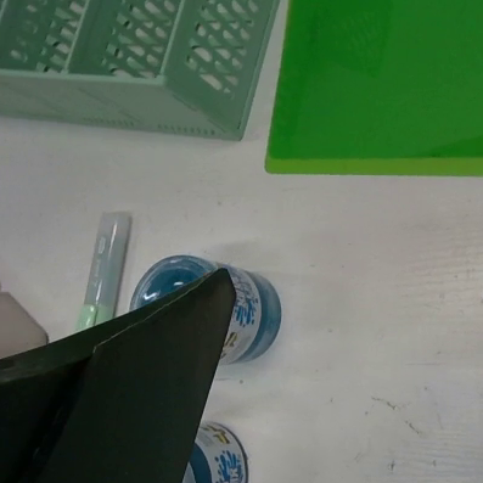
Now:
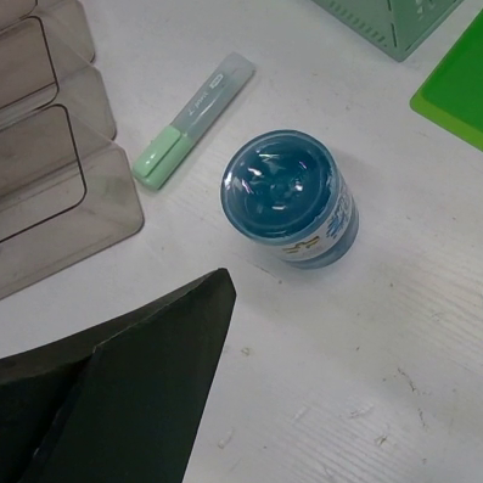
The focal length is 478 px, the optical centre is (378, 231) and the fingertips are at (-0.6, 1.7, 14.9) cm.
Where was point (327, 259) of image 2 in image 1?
[265, 341]
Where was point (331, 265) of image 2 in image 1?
[274, 343]
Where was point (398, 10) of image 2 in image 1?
[203, 106]
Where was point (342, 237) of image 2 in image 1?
[263, 317]
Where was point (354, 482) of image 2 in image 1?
out of view
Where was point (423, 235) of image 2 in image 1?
[333, 272]
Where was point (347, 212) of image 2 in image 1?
[251, 295]
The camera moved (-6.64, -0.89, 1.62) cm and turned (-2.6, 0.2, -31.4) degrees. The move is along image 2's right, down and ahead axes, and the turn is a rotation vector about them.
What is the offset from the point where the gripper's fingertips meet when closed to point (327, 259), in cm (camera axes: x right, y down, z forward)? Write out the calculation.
Same point in image 1: (265, 341)
Lens distortion: small
Corrected for the turn = (265, 341) rotated by (2.6, -0.2, 31.4) degrees = (229, 245)
Parallax in x = 229 - 327 = -98 px
Pixels from centre = 229 - 378 = -149 px
Depth = (focal length × move right - pixels from centre × move ahead) / parallax = (478 × (-6.64) - (-149) × 1.62) / (-98) = (-3173.92 - (-241.38)) / (-98) = -2932.54 / (-98) = 29.9 cm
Right of the camera = (x - centre x) × depth / focal length = (327 - 378) × 29.9 / 478 = -3.2 cm
Down from the camera = (y - centre y) × depth / focal length = (259 - 231) × 29.9 / 478 = 1.8 cm
Offset = (right, down, depth) - fingertips = (-3.2, 1.8, 29.9) - (-0.6, 1.7, 14.9) = (-2.6, 0.1, 15.0) cm
Would the fingertips close on that exact spot? no
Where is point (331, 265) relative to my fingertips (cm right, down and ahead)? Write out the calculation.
Same point in image 1: (274, 343)
Lens distortion: small
Corrected for the turn = (274, 343) rotated by (2.6, -0.2, 31.4) degrees = (236, 251)
Parallax in x = 236 - 331 = -95 px
Pixels from centre = 236 - 378 = -142 px
Depth = (focal length × move right - pixels from centre × move ahead) / parallax = (478 × (-6.64) - (-142) × 1.62) / (-95) = (-3173.92 - (-230.04)) / (-95) = -2943.88 / (-95) = 31.0 cm
Right of the camera = (x - centre x) × depth / focal length = (331 - 378) × 31.0 / 478 = -3.0 cm
Down from the camera = (y - centre y) × depth / focal length = (265 - 231) × 31.0 / 478 = 2.2 cm
Offset = (right, down, depth) - fingertips = (-3.0, 2.2, 31.0) - (-0.6, 1.7, 14.9) = (-2.4, 0.5, 16.1) cm
Would the fingertips close on that exact spot? no
